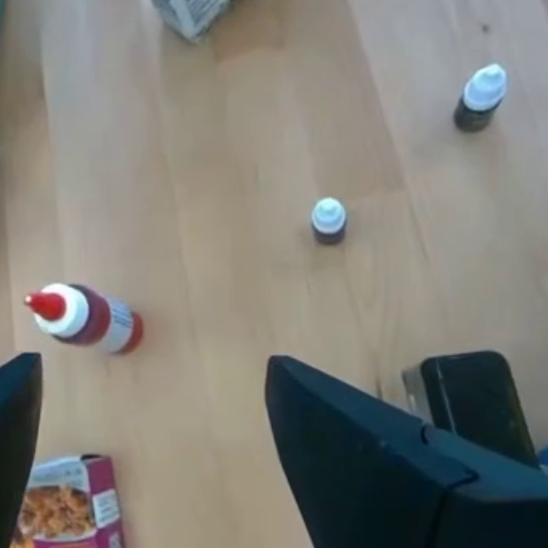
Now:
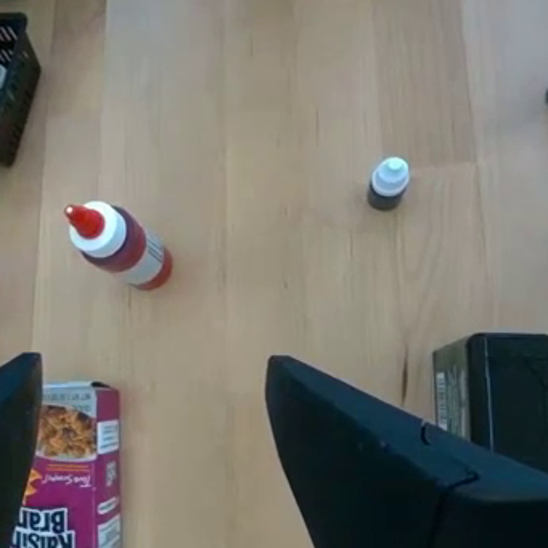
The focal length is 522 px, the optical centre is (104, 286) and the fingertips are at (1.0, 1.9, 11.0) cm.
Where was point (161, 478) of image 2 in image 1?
[165, 541]
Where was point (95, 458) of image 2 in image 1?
[96, 533]
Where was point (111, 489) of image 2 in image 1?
out of view
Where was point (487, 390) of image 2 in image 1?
[447, 410]
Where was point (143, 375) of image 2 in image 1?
[132, 439]
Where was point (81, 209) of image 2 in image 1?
[40, 295]
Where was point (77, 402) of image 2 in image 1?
[70, 478]
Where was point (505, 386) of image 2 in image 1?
[462, 405]
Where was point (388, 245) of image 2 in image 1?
[340, 277]
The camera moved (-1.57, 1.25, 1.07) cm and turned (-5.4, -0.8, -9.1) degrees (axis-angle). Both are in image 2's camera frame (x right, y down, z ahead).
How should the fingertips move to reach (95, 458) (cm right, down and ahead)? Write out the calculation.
Match in image 1: (96, 533)
Lens distortion: small
Without the rotation = (96, 533) rotated by (5.4, 0.8, 9.1) degrees = (70, 472)
Disparity in x = 70 − 95 = -25 px
Pixels from centre = 70 − 104 = -34 px
Depth = (focal length × move right − pixels from centre × move ahead) / disparity = (522 × (-1.57) − (-34) × 1.07) / (-25) = (-819.54 − (-36.38)) / (-25) = -783.16 / (-25) = 31.3 cm
Right of the camera = (x − centre x) × depth / focal length = (95 − 104) × 31.3 / 522 = -0.5 cm
Down from the camera = (y − centre y) × depth / focal length = (458 − 286) × 31.3 / 522 = 10.3 cm
Offset = (right, down, depth) − fingertips = (-0.5, 10.3, 31.3) − (1.0, 1.9, 11.0) = (-1.5, 8.4, 20.3) cm
Between the fingers? no
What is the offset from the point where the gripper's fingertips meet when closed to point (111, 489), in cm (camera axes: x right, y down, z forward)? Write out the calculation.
Match in image 1: out of view, so can't triangulate
Estimated depth ≈ 31.8 cm
Right of the camera = (x − centre x) × depth / focal length = (111 − 104) × 31.8 / 522 = 0.4 cm
Down from the camera = (y − centre y) × depth / focal length = (489 − 286) × 31.8 / 522 = 12.4 cm
Offset = (right, down, depth) − fingertips = (0.4, 12.4, 31.8) − (1.0, 1.9, 11.0) = (-0.6, 10.5, 20.8) cm
Between the fingers? no
